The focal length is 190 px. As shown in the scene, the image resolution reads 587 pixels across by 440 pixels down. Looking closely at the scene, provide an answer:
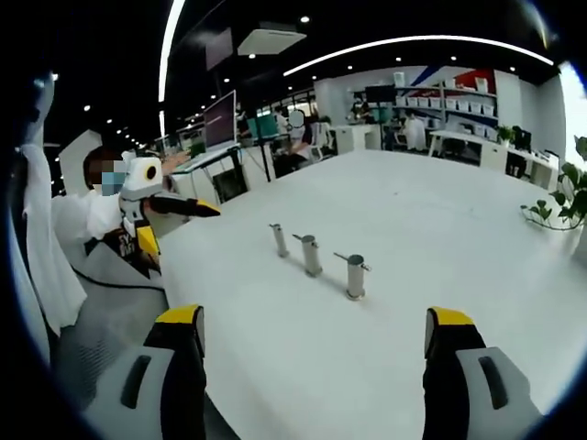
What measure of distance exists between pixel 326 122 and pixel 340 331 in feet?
15.053

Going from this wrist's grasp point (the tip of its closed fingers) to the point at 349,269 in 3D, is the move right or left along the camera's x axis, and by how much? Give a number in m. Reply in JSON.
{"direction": "right", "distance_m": 0.048}

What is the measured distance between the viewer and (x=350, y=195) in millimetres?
528

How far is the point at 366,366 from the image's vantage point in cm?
15.6

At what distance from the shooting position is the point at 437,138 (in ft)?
9.710

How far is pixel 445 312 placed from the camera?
0.078m

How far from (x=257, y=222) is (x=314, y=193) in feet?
0.655

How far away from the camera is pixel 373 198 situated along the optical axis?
49.1 cm

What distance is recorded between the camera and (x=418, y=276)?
0.806 ft

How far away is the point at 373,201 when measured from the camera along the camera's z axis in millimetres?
479

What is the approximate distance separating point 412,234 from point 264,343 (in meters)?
0.313

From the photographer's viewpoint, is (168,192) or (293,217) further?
(293,217)

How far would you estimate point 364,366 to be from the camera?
0.156 meters

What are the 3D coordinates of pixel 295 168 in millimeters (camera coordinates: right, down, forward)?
(-130, -762, 2562)

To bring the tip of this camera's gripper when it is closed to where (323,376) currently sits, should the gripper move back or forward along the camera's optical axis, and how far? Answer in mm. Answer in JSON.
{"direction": "forward", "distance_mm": 30}

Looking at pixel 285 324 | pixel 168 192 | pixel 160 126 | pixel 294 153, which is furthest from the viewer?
pixel 160 126

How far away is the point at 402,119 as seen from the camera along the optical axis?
13.719 feet

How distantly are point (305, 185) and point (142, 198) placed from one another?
0.512 metres

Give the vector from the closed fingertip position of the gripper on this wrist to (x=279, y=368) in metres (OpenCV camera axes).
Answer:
(-0.033, 0.096, 0.044)

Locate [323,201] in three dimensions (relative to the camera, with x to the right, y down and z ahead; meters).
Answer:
(0.049, -0.063, 0.526)

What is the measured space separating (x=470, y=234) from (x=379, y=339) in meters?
0.297

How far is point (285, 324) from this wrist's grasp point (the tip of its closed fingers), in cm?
12.0

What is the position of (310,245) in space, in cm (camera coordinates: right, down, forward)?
(0.7, 2.8, 26.4)

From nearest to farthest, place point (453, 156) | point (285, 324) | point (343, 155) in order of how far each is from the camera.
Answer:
point (285, 324)
point (343, 155)
point (453, 156)

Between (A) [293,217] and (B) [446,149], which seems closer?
(A) [293,217]

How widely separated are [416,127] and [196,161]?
4.239 m

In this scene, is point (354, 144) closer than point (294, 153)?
No
